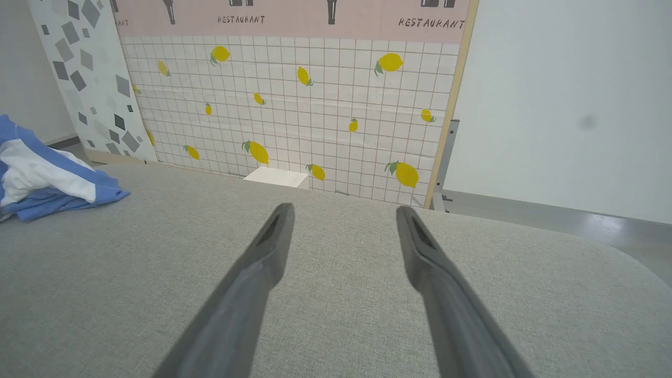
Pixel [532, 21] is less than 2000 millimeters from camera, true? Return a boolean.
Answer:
true
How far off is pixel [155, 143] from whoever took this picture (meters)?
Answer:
1.18
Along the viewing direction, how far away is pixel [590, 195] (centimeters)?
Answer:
93
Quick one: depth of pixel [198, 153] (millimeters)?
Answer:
1133
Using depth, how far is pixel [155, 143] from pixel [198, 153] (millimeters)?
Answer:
240
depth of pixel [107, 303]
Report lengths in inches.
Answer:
10
